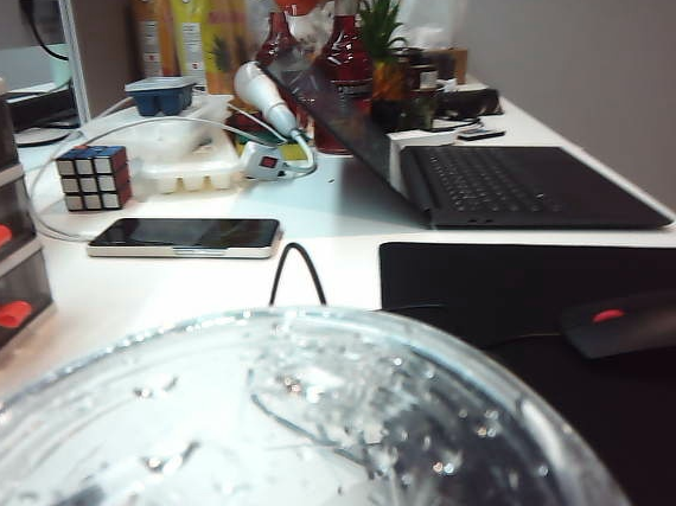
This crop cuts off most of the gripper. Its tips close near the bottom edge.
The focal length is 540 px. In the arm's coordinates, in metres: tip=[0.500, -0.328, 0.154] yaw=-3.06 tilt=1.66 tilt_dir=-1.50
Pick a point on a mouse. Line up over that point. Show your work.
Mouse: pixel (635, 322)
Going straight down, the gripper lands: below the picture
Error right in the picture ≈ 0.187 m
Error up in the picture ≈ 0.202 m
Picture right, in the arm's axes = (cos(yaw), sin(yaw)) = (cos(-3.06), sin(-3.06)) = (-0.997, -0.082)
Picture up, in the arm's axes = (-sin(yaw), cos(yaw)) = (0.082, -0.997)
Move = error right * picture right + error up * picture up = 0.187 * (-0.997, -0.082) + 0.202 * (0.082, -0.997) = (-0.170, -0.217) m
Target = tip + move = (0.500, -0.328) + (-0.170, -0.217) = (0.330, -0.545) m
Length of the move = sqrt((-0.170)^2 + (-0.217)^2) = 0.276 m
Lined up before moving (within 0.02 m)? 0.276 >= 0.02, so no
